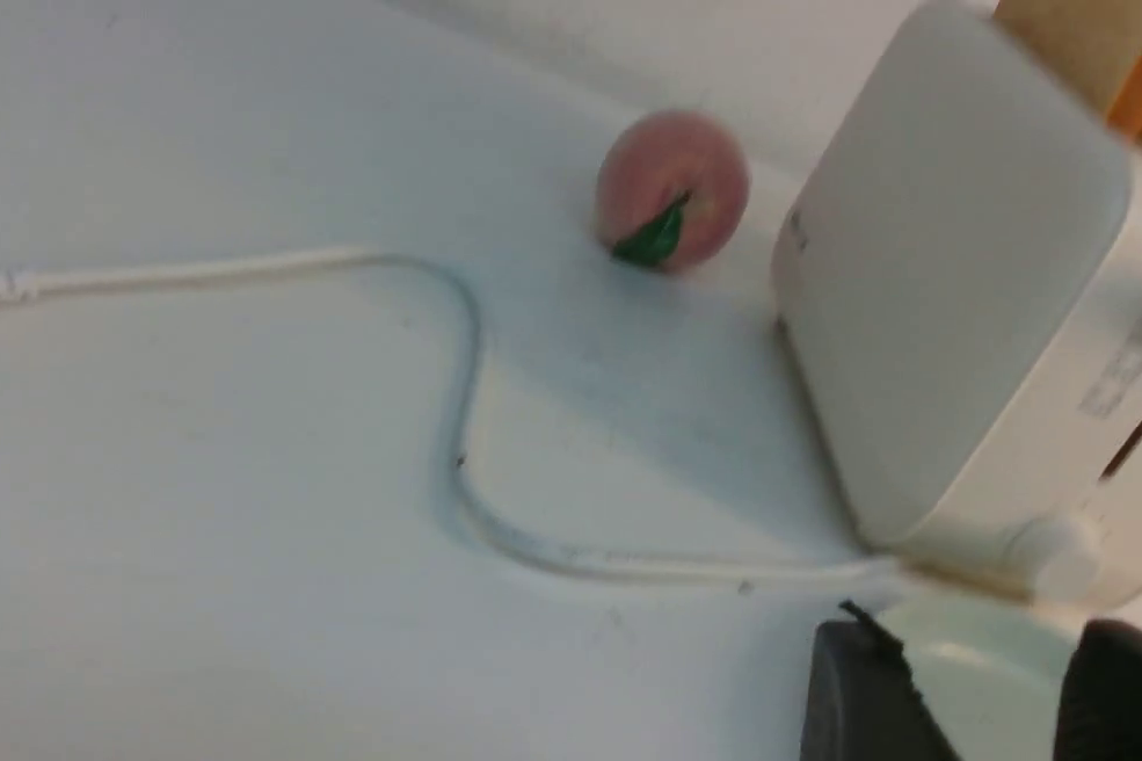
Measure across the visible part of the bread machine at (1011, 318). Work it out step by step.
Actual size ~ 15.2 cm
Endpoints: (843, 495), (1133, 192)
Size in the image = sqrt((1133 - 843)**2 + (495 - 192)**2) = 419 px
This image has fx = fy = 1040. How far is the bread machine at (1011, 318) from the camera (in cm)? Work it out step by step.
Depth = focal length * actual size / size in the image = 1040 * 15.2 / 419 = 37.7 cm
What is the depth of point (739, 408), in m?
0.467
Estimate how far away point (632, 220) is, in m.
0.500
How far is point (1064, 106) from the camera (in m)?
0.366
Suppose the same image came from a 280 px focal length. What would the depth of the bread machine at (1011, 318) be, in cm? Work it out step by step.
Depth = focal length * actual size / size in the image = 280 * 15.2 / 419 = 10.2 cm
